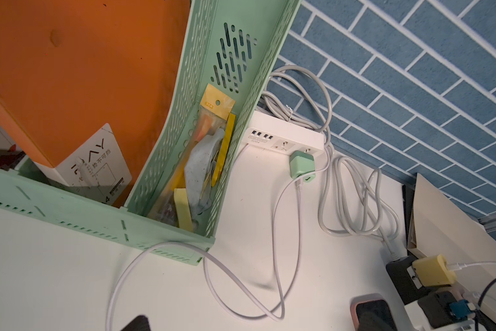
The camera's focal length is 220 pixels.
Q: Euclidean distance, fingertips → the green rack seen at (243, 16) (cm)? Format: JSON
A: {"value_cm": 32.4}
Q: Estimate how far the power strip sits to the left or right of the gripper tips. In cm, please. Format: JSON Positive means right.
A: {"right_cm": 3.2}
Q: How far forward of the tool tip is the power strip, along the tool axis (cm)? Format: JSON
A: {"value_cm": 30.9}
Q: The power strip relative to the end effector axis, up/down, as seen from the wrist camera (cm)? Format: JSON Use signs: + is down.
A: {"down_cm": -0.5}
